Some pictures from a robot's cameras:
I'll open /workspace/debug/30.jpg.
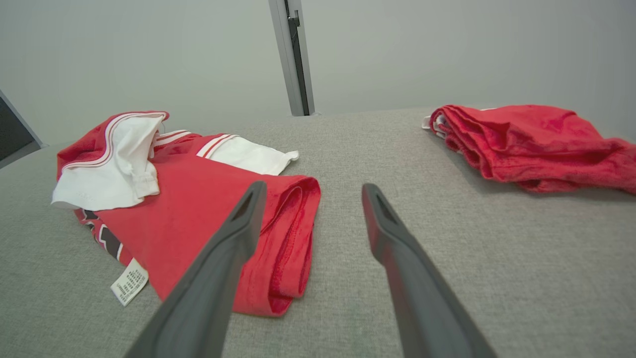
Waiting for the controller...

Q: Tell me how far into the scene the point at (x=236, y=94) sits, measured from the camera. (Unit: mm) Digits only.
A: 700
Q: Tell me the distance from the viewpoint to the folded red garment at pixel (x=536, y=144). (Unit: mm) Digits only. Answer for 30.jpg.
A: 185
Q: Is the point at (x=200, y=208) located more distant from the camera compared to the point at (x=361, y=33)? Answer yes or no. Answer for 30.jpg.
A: no
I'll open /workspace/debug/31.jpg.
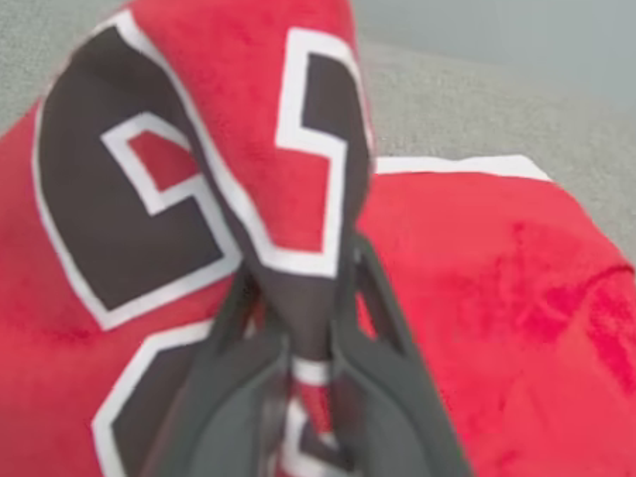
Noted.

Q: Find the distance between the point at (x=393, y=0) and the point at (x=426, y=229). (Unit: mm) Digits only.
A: 466
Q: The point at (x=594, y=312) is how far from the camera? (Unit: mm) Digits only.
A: 244
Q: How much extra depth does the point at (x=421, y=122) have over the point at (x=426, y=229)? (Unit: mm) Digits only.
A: 94
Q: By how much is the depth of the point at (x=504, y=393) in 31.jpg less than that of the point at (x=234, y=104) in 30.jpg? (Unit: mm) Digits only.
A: 520
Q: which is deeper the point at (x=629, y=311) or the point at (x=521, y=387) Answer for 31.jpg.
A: point at (x=629, y=311)
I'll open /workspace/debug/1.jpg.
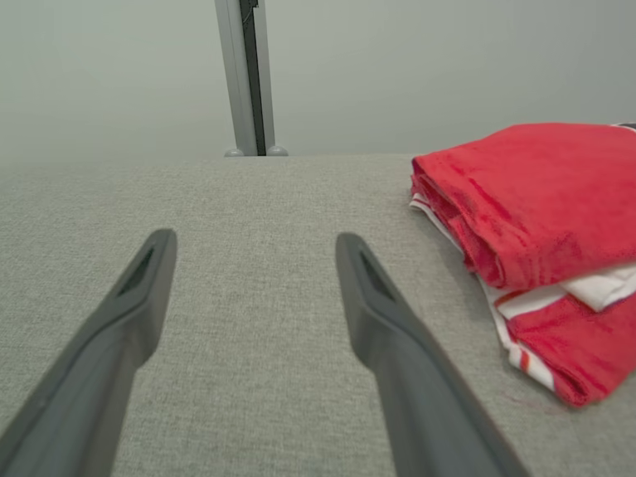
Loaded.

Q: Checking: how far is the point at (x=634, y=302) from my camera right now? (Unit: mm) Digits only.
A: 192
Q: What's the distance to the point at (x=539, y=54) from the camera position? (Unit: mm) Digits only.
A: 622
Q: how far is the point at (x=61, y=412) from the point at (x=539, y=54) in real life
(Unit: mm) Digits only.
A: 733
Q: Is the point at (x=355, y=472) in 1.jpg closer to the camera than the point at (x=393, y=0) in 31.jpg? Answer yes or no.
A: yes
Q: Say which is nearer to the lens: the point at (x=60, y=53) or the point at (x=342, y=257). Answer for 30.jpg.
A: point at (x=342, y=257)
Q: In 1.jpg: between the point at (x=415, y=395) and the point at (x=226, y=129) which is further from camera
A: point at (x=226, y=129)
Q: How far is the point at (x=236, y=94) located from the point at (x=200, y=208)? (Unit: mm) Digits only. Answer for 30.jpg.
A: 577
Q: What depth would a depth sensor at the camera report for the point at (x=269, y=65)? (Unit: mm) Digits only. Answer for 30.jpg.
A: 649
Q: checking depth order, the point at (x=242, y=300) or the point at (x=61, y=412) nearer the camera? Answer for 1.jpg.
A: point at (x=61, y=412)
